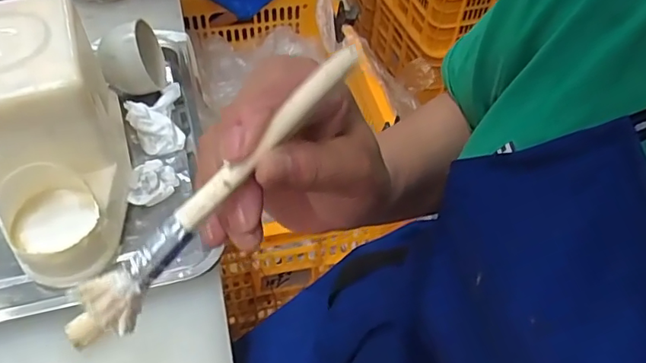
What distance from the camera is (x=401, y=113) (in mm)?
1067

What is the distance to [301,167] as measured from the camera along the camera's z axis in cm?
21.5

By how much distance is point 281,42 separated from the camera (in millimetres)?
1138

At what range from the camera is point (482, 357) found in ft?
0.89

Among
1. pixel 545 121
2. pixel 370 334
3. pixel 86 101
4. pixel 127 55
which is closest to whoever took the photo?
pixel 545 121

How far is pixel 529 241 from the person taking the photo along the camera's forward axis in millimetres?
247

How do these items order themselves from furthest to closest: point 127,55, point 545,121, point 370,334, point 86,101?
point 127,55 > point 86,101 > point 370,334 > point 545,121

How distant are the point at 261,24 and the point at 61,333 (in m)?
0.85

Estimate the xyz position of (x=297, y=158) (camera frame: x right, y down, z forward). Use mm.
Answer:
(-10, -9, 214)

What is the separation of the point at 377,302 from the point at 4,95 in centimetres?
36.2

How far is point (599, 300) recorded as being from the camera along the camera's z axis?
20.6 cm

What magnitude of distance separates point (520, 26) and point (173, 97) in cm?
47.0

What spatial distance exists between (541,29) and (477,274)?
5.42 inches

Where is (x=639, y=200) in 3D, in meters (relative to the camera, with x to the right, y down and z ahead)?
(0.119, 0.007, 0.201)

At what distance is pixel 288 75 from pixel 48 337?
40.2 centimetres

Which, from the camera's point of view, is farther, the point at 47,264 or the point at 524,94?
the point at 47,264

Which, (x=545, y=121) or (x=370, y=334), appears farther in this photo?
(x=370, y=334)

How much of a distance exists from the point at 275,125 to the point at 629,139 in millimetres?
140

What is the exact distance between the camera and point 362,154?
239 mm

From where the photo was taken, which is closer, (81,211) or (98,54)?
(81,211)

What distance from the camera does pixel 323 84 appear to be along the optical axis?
0.21m

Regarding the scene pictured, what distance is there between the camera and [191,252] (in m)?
0.54

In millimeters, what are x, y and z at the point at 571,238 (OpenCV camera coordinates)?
(105, 24, 226)
